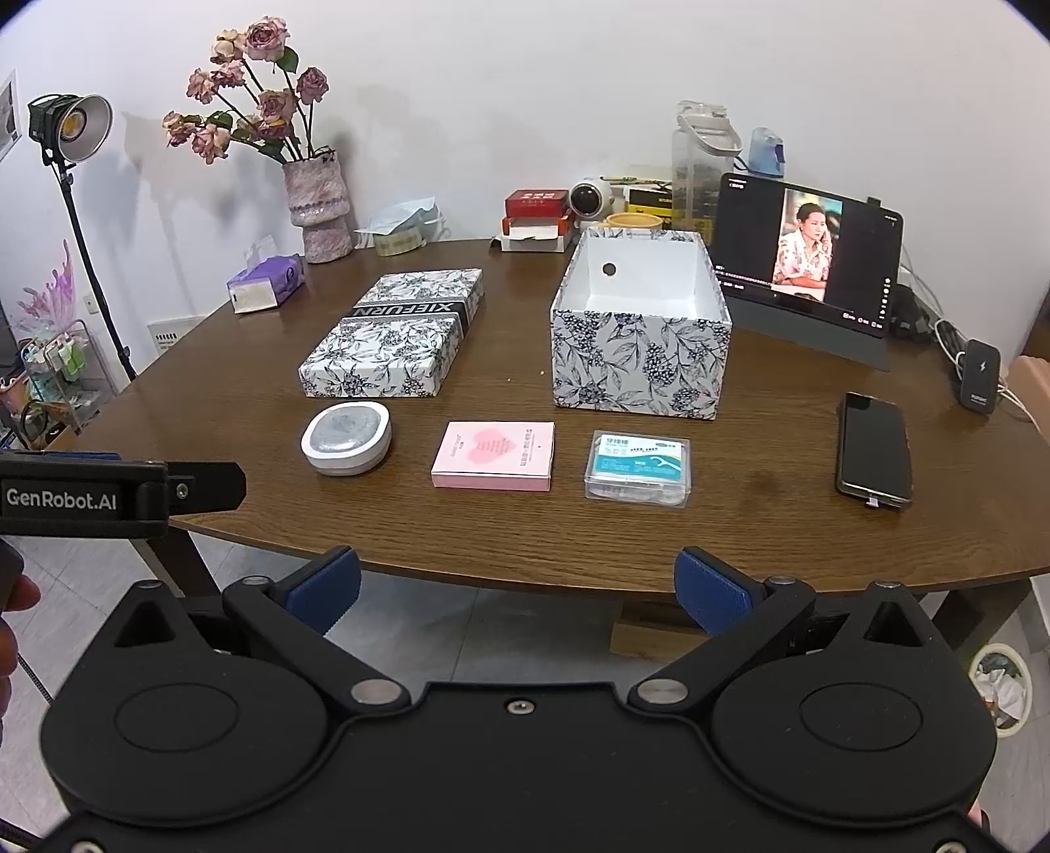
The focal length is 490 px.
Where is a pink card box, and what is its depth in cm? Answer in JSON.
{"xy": [494, 455], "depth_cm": 39.2}
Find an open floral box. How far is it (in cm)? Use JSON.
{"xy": [642, 332], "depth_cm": 39.4}
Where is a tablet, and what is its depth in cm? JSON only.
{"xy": [808, 261], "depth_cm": 57.4}
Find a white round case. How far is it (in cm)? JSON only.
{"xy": [346, 438], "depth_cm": 40.0}
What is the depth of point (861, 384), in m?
0.463
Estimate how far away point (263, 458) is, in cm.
44.0
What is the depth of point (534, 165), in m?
0.848
